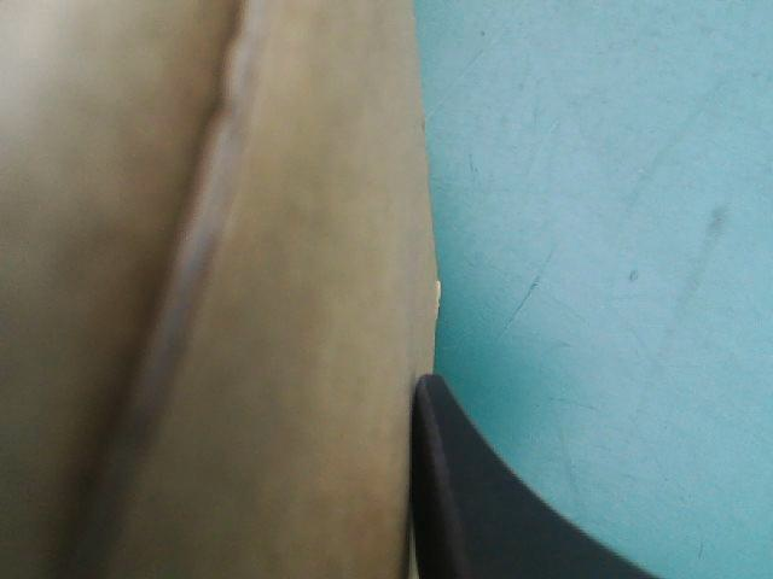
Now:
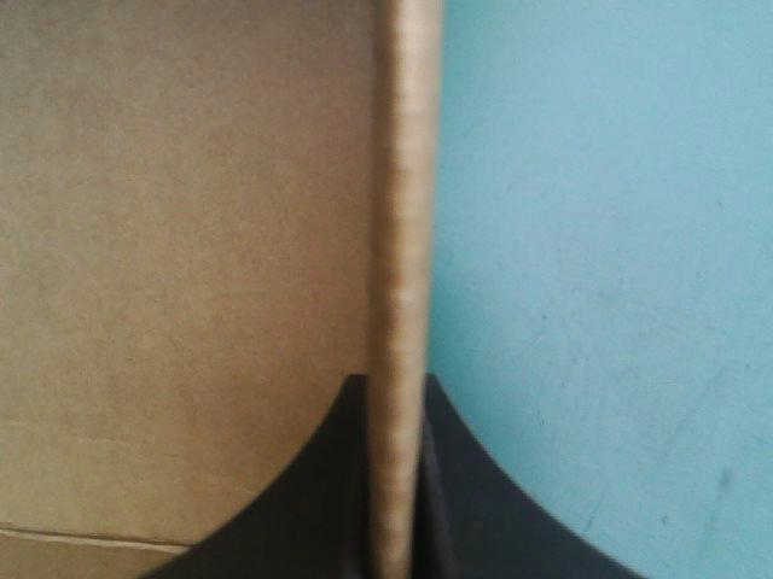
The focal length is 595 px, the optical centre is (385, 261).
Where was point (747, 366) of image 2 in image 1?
[752, 69]
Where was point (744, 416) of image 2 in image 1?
[746, 137]
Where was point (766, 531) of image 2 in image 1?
[770, 283]
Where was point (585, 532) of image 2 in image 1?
[527, 298]
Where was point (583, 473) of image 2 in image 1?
[528, 227]
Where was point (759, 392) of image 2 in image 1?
[767, 103]
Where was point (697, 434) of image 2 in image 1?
[680, 165]
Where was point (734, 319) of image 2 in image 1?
[738, 7]
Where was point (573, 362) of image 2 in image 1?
[516, 85]
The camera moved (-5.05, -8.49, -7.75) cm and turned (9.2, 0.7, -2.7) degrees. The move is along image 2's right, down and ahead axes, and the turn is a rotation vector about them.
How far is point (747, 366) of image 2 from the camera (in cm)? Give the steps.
In image 1: (752, 69)
Lens distortion: small
Without the rotation = (752, 69) rotated by (-9.2, -0.7, 2.7) degrees = (736, 187)
Disparity in y = 187 - 366 = -179 px
Pixels from centre = 187 - 261 = -74 px
Depth = (focal length * move down - pixels from centre * move ahead) / disparity = (595 * (-8.49) - (-74) * (-7.75)) / (-179) = (-5051.55 - 573.5) / (-179) = -5625.05 / (-179) = 31.4 cm
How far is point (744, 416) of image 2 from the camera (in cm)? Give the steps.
In image 1: (746, 137)
Lens distortion: small
Without the rotation = (746, 137) rotated by (-9.2, -0.7, 2.7) degrees = (733, 251)
Disparity in y = 251 - 416 = -165 px
Pixels from centre = 251 - 261 = -10 px
Depth = (focal length * move down - pixels from centre * move ahead) / disparity = (595 * (-8.49) - (-10) * (-7.75)) / (-165) = (-5051.55 - 77.5) / (-165) = -5129.05 / (-165) = 31.1 cm
